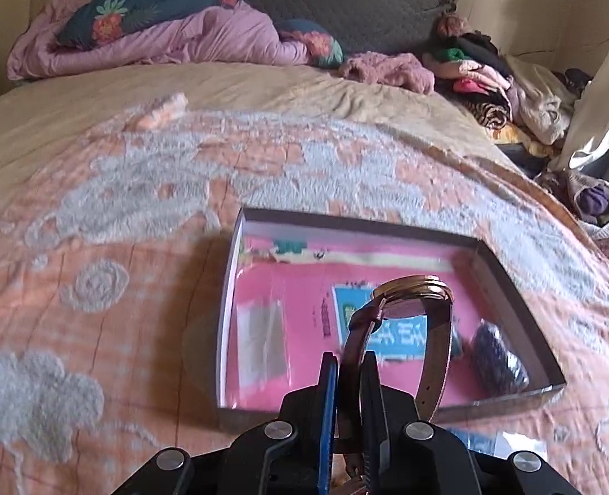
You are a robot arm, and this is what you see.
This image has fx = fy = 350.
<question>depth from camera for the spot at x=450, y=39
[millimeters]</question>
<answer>1548 mm</answer>
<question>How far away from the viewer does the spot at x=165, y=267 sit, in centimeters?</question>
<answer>32.5 cm</answer>
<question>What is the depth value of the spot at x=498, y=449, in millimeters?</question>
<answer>210 mm</answer>
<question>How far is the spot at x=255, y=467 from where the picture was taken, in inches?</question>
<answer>2.4 in</answer>
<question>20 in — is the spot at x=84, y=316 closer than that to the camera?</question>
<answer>yes</answer>
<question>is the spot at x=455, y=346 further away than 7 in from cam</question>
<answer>yes</answer>
